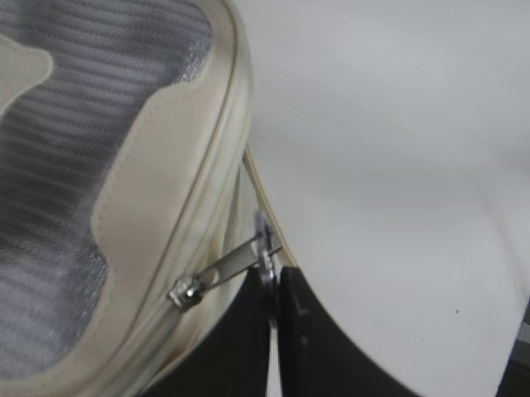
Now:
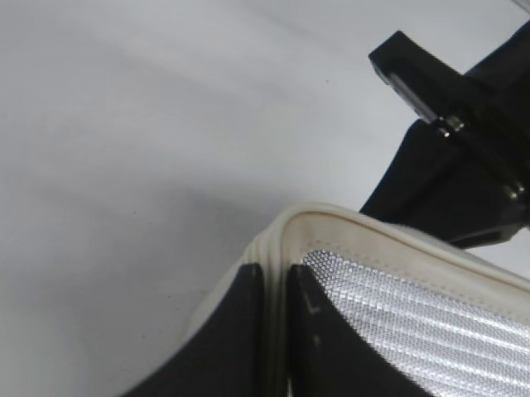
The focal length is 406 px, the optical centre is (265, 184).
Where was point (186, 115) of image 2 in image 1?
out of view
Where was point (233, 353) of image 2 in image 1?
on the gripper
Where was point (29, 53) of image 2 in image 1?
out of view
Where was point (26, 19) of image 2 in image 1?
out of view
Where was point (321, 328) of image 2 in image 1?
on the gripper
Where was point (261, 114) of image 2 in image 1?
out of view
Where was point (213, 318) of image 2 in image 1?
on the gripper
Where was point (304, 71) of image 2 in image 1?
out of view
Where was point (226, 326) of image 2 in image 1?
on the gripper
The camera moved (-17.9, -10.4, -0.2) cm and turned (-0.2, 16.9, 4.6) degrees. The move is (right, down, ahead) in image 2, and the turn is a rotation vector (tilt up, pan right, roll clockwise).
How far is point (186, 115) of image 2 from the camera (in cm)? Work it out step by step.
Match in image 1: out of view, so can't triangulate
Depth ~ 30.9 cm
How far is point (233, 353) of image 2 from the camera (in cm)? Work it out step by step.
Match in image 1: it moves with the camera, so can't triangulate
Depth ~ 7.4 cm
